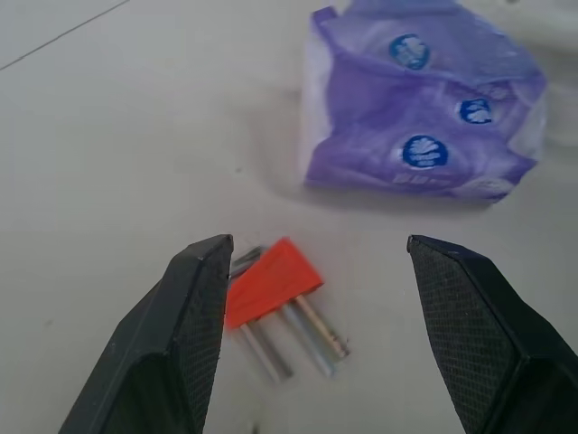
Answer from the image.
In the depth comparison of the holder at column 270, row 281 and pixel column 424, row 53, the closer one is the holder at column 270, row 281.
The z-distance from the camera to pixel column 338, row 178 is 8 in.
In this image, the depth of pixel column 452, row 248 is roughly 3 in.
